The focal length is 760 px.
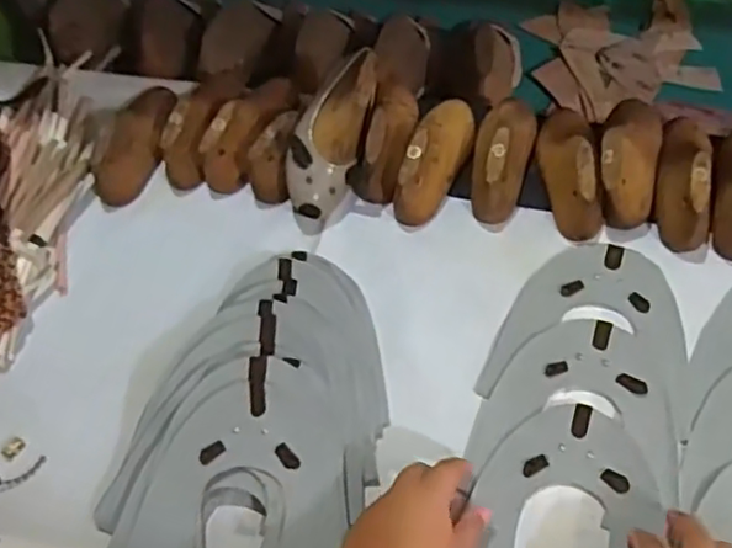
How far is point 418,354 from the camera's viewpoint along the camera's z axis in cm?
59.9

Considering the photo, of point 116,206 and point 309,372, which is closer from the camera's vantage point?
point 309,372

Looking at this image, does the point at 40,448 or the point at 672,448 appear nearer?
the point at 672,448

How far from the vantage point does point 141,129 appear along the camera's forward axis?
2.385 ft

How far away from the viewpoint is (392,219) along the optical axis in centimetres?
68.6

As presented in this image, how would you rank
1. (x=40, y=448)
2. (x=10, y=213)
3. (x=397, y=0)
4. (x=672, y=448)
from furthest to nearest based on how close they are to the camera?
(x=397, y=0) → (x=10, y=213) → (x=40, y=448) → (x=672, y=448)

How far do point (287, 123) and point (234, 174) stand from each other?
2.62 inches

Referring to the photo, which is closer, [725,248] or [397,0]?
[725,248]

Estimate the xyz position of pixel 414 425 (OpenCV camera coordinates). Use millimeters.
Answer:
(38, 116, 569)

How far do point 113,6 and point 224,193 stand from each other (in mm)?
429

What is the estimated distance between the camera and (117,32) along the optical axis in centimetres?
100.8

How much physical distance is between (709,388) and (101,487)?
0.459 metres

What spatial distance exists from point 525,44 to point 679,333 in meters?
0.532

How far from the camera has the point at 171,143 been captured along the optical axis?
0.700m

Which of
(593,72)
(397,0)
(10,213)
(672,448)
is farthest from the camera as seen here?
(397,0)

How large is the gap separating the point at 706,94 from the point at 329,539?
71.6cm

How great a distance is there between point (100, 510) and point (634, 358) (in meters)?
0.412

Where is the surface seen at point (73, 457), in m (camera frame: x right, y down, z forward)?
(-0.225, 0.143, 0.594)

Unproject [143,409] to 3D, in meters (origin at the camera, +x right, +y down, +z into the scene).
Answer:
(-0.164, 0.102, 0.572)

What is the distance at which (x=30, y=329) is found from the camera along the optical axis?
2.157 feet

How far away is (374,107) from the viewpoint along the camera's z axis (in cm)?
67.6

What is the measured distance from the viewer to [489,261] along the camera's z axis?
644 mm

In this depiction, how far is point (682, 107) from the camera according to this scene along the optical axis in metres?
0.909
